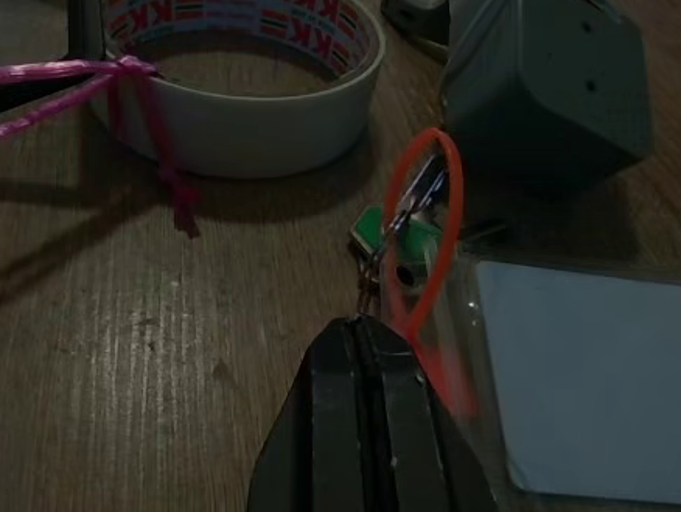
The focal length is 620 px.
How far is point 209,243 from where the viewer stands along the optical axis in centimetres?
18.4

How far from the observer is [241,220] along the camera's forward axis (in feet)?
0.63

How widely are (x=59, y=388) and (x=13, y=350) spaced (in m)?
0.02

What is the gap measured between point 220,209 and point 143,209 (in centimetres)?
2.3

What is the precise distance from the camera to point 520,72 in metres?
0.19

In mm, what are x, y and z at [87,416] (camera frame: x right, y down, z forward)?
(-61, 39, 145)

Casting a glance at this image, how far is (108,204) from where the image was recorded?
7.39 inches

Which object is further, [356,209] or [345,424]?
[356,209]

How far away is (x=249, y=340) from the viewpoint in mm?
165

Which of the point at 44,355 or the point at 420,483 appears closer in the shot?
the point at 420,483

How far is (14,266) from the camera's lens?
6.59 inches

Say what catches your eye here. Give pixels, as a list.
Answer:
- keys (414, 243)

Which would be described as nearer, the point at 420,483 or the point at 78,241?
the point at 420,483

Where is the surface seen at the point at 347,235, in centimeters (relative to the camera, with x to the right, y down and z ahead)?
(0.2, -0.6, 19.1)

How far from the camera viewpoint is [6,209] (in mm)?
181

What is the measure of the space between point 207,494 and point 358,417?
0.08 meters

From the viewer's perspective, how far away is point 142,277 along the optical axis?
17.2 centimetres
